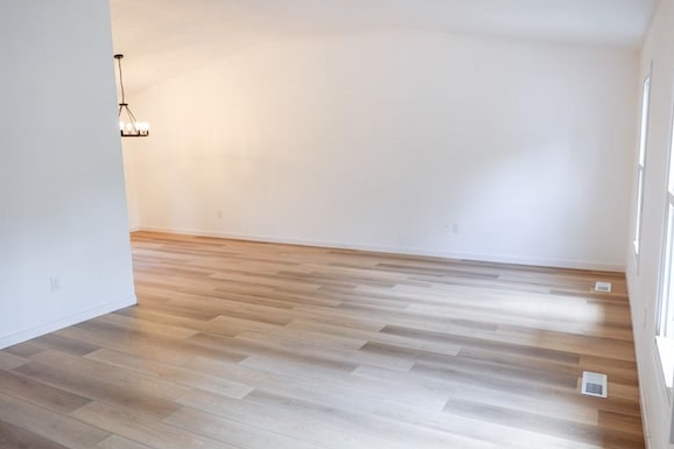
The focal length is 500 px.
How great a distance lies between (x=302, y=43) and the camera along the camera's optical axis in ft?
21.6

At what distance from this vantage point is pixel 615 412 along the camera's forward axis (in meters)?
2.58

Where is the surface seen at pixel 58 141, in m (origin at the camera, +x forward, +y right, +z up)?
(3.86, -2.11, 0.63)

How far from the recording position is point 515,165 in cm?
565

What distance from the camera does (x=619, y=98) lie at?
16.7 feet

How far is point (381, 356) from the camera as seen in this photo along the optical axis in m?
3.34

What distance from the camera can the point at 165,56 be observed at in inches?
250

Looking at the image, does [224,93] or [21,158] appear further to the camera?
[224,93]

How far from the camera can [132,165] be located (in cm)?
848

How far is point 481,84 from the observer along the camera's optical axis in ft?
18.6

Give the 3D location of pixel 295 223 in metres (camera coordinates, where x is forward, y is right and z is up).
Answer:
(7.17, -0.59, 0.02)

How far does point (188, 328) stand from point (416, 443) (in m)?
2.21

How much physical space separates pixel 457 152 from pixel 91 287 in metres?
4.10

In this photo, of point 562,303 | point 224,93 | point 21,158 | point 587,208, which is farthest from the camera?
point 224,93

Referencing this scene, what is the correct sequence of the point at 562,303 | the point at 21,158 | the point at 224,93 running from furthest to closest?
the point at 224,93, the point at 562,303, the point at 21,158

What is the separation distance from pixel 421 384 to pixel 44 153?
124 inches

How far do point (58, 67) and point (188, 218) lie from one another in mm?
4410

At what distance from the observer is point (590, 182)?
5.34 m

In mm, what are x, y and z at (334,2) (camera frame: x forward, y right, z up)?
(4524, -25, 1988)

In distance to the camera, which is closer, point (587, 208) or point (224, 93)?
point (587, 208)

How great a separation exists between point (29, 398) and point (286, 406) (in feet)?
4.89

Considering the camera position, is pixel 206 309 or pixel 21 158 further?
pixel 206 309

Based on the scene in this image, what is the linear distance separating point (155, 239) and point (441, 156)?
14.8 feet
